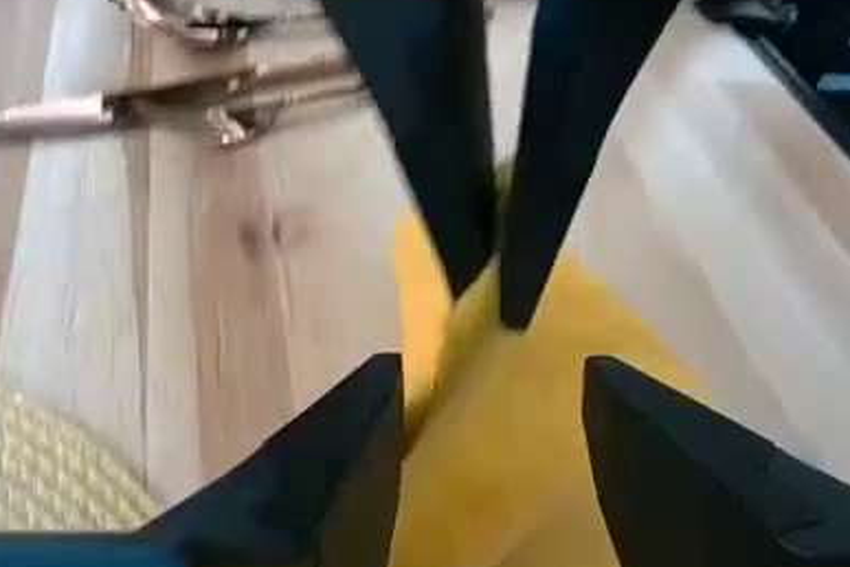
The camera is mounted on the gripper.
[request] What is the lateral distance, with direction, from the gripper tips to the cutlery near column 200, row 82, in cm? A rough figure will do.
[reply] 12 left
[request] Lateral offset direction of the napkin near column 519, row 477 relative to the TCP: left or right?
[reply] right
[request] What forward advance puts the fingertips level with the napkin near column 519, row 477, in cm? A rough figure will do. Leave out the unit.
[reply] 9
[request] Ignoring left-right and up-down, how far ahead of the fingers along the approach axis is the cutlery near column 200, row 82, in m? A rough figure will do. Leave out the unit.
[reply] 0.23
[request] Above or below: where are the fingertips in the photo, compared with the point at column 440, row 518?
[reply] above
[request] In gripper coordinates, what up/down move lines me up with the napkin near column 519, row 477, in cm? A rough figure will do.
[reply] 8 down
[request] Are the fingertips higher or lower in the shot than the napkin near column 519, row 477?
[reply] higher
